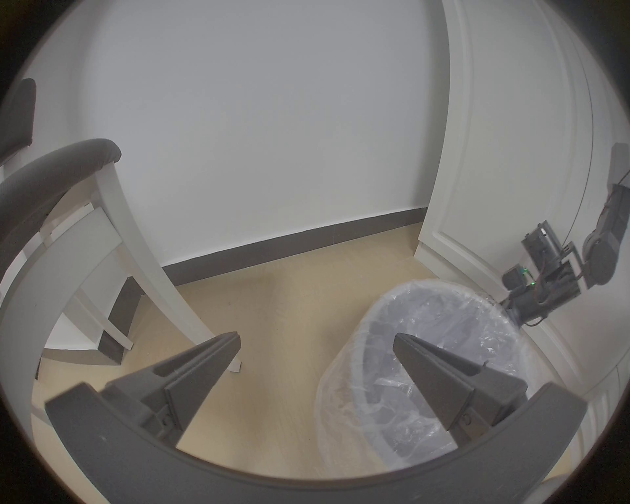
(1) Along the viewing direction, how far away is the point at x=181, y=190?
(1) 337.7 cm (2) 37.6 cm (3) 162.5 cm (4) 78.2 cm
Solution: (2) 37.6 cm
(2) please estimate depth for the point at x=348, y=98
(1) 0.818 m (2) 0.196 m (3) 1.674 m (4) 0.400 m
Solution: (4) 0.400 m
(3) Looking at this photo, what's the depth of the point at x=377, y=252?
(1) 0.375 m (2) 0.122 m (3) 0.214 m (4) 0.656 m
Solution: (4) 0.656 m
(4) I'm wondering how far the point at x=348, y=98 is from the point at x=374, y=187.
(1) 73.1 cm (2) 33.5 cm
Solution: (2) 33.5 cm
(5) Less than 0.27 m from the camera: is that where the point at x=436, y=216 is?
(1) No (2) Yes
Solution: (1) No
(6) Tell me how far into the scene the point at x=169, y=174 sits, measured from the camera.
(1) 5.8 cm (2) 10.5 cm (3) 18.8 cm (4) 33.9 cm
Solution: (4) 33.9 cm
